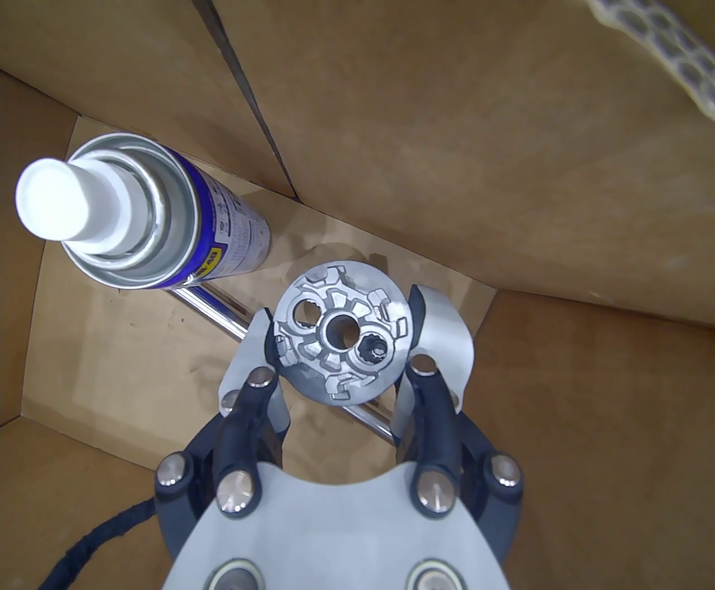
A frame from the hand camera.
How do the round grey metal disc at [334, 364] and the upright spray can at [167, 224] compare, which is closer to the camera?

The upright spray can

What's the depth to the chrome rod at [224, 312]? No need to be exact.

Around 16 centimetres

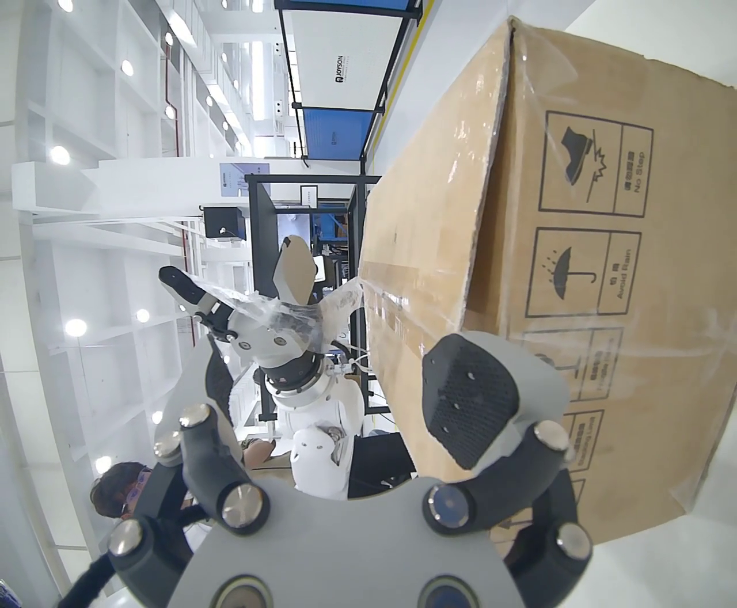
How do the spot at pixel [628, 353] and the spot at pixel [234, 483] compare, which is closer to the camera?

The spot at pixel [234, 483]

What's the depth to the spot at pixel [96, 217]? No need to be exact.

Around 302 centimetres

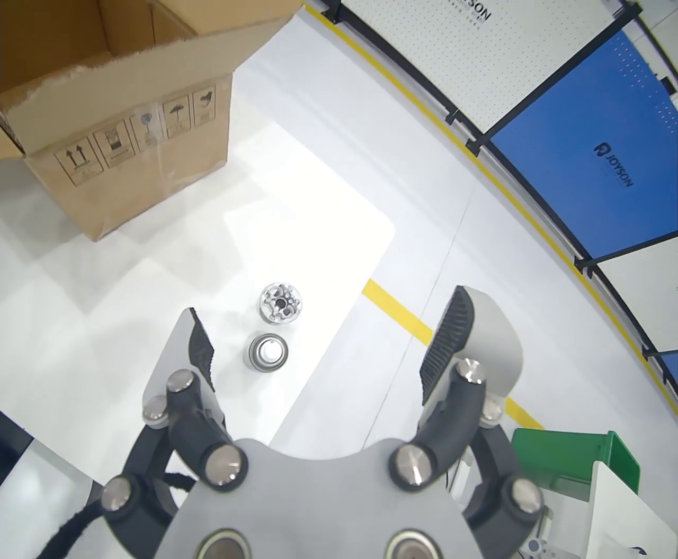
How do the green bin at [567, 454] and the spot at pixel [510, 74] compare, which is closer to the camera?

The green bin at [567, 454]

What's the depth to the can at [267, 353]? No need to be exact.

Around 28 centimetres

